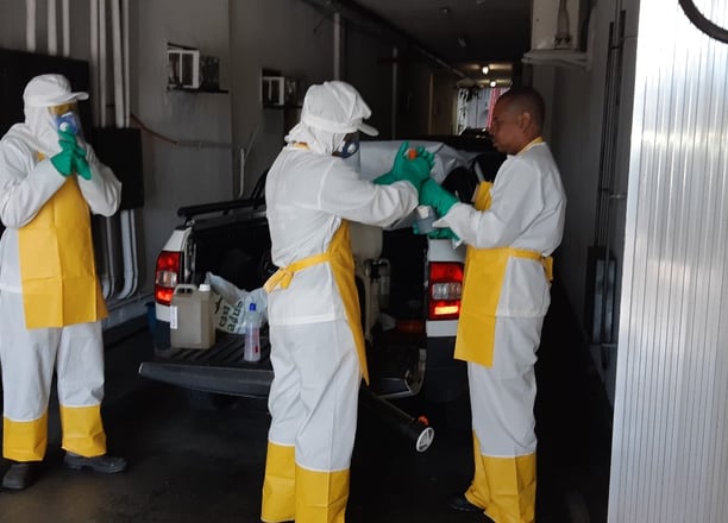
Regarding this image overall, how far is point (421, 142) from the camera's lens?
550 centimetres

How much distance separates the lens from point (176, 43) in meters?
6.76

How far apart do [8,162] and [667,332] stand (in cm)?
276

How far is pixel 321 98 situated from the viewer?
289cm

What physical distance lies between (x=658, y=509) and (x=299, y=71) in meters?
8.49

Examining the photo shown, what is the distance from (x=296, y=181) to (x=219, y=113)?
16.5ft

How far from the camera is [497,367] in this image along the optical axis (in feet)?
10.2

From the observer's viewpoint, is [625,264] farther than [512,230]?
No

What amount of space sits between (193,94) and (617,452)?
5.74 metres

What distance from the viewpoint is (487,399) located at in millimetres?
3184

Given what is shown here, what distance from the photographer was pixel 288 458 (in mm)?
3146

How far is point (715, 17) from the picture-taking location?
203 centimetres

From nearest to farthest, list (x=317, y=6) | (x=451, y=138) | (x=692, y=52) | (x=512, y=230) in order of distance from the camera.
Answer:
(x=692, y=52) < (x=512, y=230) < (x=451, y=138) < (x=317, y=6)

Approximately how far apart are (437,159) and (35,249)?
238 cm

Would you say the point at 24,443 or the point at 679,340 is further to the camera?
the point at 24,443

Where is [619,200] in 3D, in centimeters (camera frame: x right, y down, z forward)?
(146, -35, 449)

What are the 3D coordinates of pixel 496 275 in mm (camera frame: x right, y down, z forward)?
(524, 54, 3092)

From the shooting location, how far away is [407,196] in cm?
296

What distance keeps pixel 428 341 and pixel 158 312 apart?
1.38 m

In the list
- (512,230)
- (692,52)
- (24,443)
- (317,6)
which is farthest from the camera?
(317,6)

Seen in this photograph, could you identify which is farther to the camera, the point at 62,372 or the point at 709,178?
the point at 62,372

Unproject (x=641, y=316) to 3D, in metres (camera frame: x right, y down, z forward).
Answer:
(0.77, 0.15, 2.17)

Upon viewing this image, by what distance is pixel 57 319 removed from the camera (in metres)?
3.46
